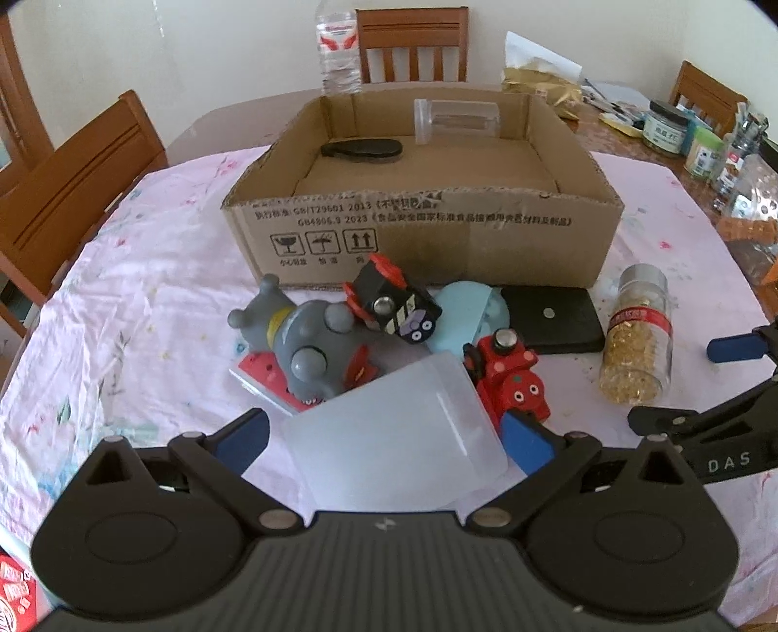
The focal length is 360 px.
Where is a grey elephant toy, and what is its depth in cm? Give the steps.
Position in the image: (317, 341)
Endpoints: (280, 367), (340, 302)
Size in the image = √((340 − 280)² + (367 − 302)²) = 88 px
True size ≈ 4.4 cm
Depth = focal length × true size / size in the image = 360 × 4.4 / 88 = 18.0 cm
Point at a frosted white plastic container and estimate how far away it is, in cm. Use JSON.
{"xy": [412, 440], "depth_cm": 14.0}
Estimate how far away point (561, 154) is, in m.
0.266
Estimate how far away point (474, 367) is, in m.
0.161
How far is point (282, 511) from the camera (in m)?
0.062
